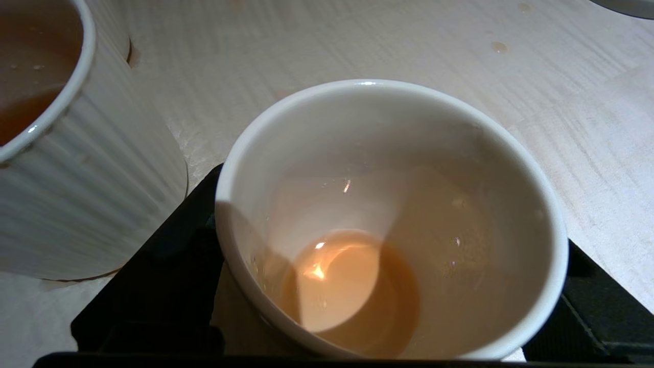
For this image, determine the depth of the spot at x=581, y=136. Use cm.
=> 22.7cm.
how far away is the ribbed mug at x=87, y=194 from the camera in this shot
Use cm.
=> 11.2cm.
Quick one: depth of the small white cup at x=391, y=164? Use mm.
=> 132mm.
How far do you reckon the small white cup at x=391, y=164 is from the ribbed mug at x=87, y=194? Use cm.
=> 11.0cm.
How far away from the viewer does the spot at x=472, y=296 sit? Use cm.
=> 10.8cm.
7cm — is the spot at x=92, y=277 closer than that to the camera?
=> Nope.
